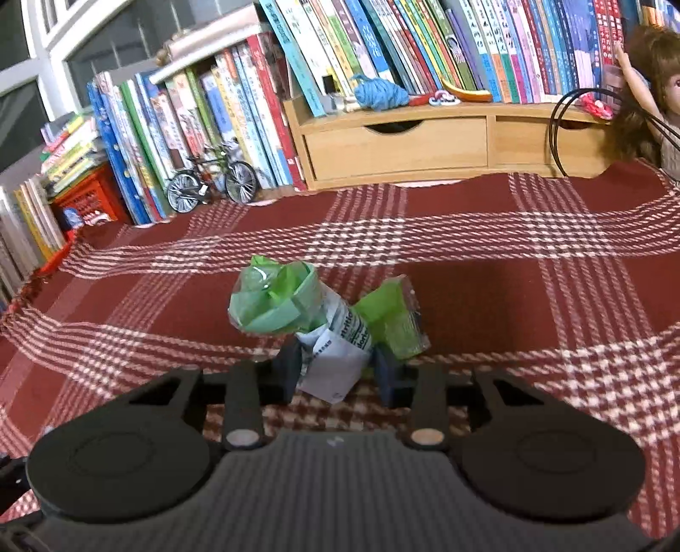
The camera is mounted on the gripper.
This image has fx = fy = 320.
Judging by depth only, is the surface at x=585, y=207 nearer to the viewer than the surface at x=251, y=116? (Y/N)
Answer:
Y
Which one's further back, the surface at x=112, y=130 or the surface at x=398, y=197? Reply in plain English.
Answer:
My answer is the surface at x=112, y=130.
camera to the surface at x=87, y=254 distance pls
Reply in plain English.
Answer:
It's about 0.430 meters away.
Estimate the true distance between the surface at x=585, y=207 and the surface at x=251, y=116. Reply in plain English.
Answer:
About 0.440 meters.
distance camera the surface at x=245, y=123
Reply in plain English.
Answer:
Depth: 0.419 meters.
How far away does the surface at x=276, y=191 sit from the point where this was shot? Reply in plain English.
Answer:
Looks like 0.446 meters.
